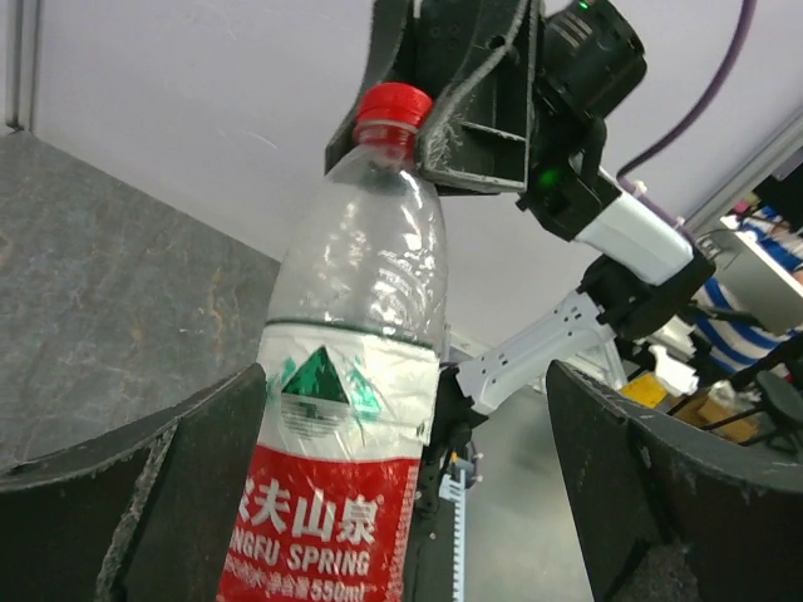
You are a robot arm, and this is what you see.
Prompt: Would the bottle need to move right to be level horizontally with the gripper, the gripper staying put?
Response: Yep

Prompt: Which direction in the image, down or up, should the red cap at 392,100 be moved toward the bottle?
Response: Down

